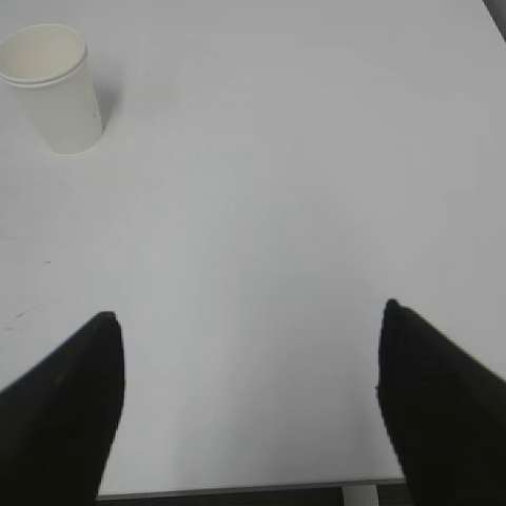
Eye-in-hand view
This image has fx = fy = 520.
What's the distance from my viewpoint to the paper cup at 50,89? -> 400 mm
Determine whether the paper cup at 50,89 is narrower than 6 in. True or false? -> True
